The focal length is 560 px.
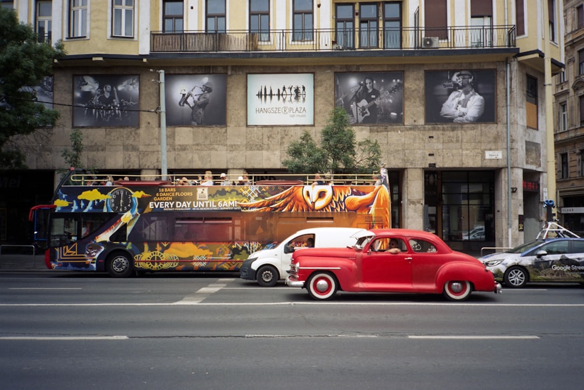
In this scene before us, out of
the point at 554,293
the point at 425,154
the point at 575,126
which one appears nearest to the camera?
the point at 554,293

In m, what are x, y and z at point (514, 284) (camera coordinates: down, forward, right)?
(2.46, 15.34, 6.13)

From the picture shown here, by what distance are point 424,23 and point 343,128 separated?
8164 millimetres

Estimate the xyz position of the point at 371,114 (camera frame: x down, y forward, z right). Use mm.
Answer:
(-3873, 26984, 3830)

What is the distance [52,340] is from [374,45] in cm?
2250

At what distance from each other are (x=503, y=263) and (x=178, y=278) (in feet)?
33.2

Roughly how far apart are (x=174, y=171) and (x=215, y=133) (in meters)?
2.94

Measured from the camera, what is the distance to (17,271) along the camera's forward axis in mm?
21672

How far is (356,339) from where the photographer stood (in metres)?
8.20

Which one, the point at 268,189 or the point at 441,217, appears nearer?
the point at 268,189

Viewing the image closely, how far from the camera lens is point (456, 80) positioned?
26922 millimetres

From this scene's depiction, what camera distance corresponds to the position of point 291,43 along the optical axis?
27.1 m

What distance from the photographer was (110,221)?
18.8 metres

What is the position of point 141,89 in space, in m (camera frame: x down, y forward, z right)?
(-5.18, 27.34, -7.38)

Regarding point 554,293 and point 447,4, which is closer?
point 554,293

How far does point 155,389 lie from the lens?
577 centimetres

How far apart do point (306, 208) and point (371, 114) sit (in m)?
9.93

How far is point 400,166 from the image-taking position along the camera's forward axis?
88.5 feet

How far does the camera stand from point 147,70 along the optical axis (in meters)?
27.4

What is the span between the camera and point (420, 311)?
1072cm

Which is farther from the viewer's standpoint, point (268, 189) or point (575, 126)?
point (575, 126)

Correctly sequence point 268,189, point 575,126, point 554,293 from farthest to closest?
point 575,126, point 268,189, point 554,293

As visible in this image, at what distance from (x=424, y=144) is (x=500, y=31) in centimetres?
664
